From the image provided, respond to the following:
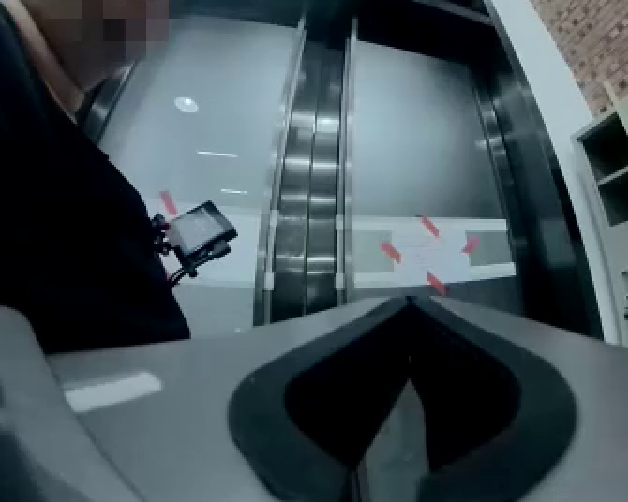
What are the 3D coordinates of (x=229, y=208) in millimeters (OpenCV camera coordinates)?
(-274, -126, 959)

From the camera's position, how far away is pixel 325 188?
0.962 m

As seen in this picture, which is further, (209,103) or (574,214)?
(209,103)

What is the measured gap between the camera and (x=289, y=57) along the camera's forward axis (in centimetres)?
103.1

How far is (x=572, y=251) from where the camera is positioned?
71.0 cm

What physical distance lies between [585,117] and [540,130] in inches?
19.64

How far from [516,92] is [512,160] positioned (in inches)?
12.24

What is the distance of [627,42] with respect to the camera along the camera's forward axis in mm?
521

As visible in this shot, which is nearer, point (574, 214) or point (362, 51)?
point (574, 214)

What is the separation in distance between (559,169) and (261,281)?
1116 mm

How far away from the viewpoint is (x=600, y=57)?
702mm

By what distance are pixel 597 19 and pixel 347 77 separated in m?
1.454

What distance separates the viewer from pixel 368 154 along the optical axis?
971 millimetres

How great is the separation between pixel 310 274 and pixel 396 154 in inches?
20.50

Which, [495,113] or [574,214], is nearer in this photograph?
[574,214]

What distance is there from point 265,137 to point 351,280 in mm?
569

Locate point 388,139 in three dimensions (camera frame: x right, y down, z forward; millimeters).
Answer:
(265, -412, 982)

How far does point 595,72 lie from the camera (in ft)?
2.521

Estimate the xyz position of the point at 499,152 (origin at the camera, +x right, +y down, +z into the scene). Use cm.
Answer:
(78.1, -39.6, 98.1)

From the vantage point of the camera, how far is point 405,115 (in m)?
0.995

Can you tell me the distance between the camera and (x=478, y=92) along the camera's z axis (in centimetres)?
102.0
